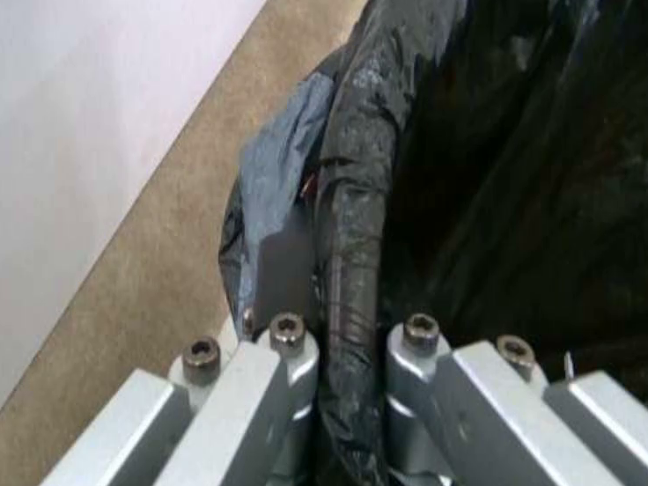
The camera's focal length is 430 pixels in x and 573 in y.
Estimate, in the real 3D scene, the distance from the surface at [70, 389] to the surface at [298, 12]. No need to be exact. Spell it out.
Sixty-two centimetres.
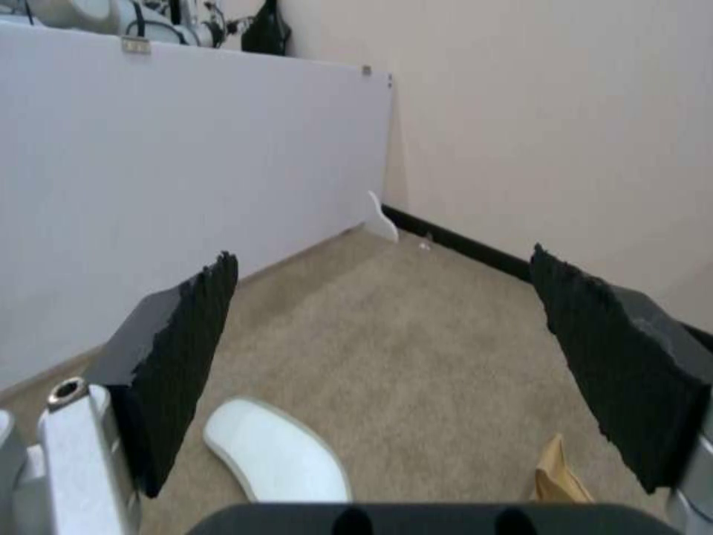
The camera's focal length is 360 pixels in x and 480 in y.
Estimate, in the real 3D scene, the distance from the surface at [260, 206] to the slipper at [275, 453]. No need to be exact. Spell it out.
Fifty-two centimetres.
